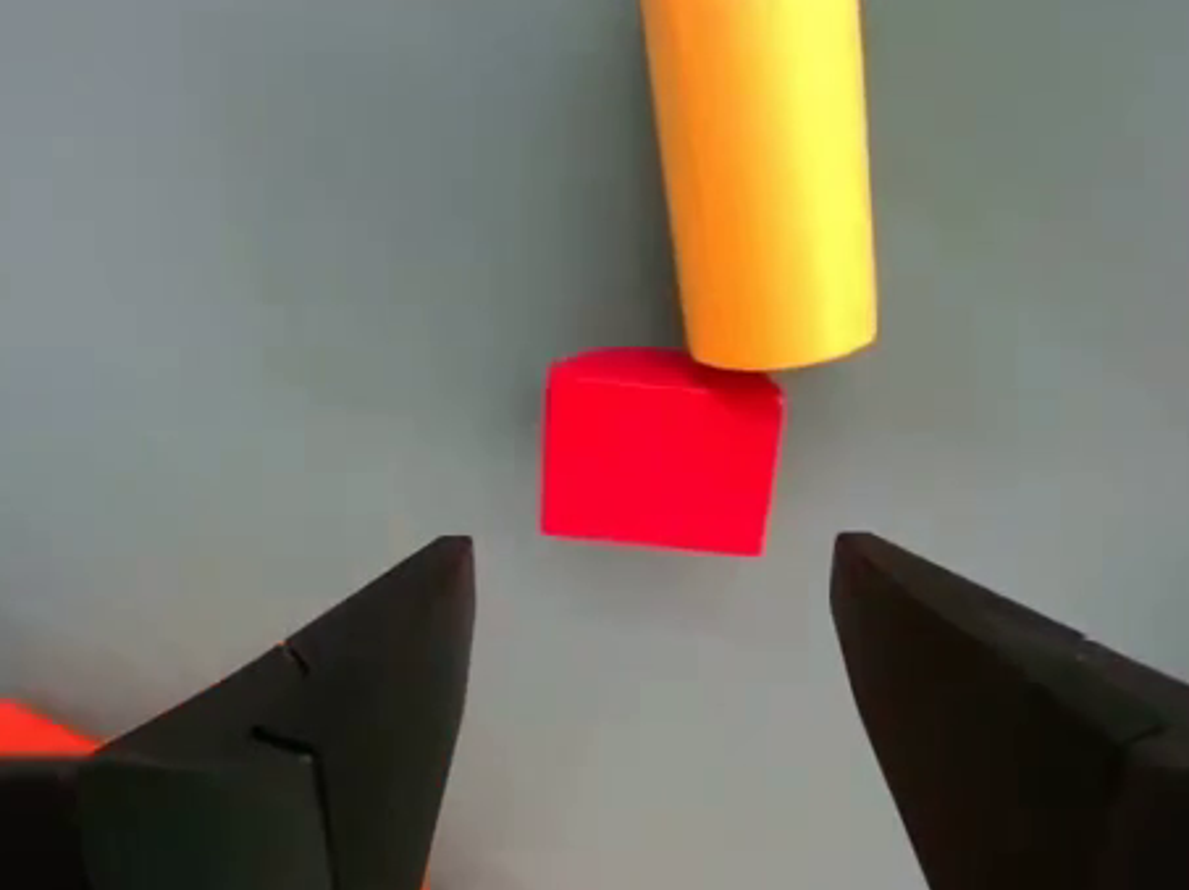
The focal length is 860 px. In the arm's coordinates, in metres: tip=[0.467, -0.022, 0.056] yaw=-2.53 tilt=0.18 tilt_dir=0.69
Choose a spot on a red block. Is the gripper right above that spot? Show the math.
Red block: pixel (665, 426)
Going straight down, the gripper lands at: (696, 473)
Offset right in the picture ≈ -0.005 m
Offset up in the picture ≈ 0.008 m
Picture right, in the arm's axes = (cos(yaw), sin(yaw)) = (cos(-2.53), sin(-2.53)) = (-0.819, -0.574)
Picture up, in the arm's axes = (-sin(yaw), cos(yaw)) = (0.574, -0.819)
Move = offset right × picture right + offset up × picture up = -0.005 × (-0.819, -0.574) + 0.008 × (0.574, -0.819) = (0.009, -0.004) m
Goal = tip + move = (0.467, -0.022) + (0.009, -0.004) = (0.476, -0.026) m
Distance to move = √(0.009² + (-0.004)²) = 0.010 m
Lined up (within 0.02 m)? 0.010 < 0.02, so yes
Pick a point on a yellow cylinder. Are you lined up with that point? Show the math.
Yellow cylinder: pixel (751, 30)
Going straight down, the gripper lands at: (696, 473)
Offset right in the picture ≈ 0.005 m
Offset up in the picture ≈ 0.066 m
Picture right, in the arm's axes = (cos(yaw), sin(yaw)) = (cos(-2.53), sin(-2.53)) = (-0.819, -0.574)
Picture up, in the arm's axes = (-sin(yaw), cos(yaw)) = (0.574, -0.819)
Move = offset right × picture right + offset up × picture up = 0.005 × (-0.819, -0.574) + 0.066 × (0.574, -0.819) = (0.034, -0.057) m
Goal = tip + move = (0.467, -0.022) + (0.034, -0.057) = (0.501, -0.079) m
Distance to move = √(0.034² + (-0.057)²) = 0.066 m
Lined up (within 0.02 m)? 0.066 ≥ 0.02, so no
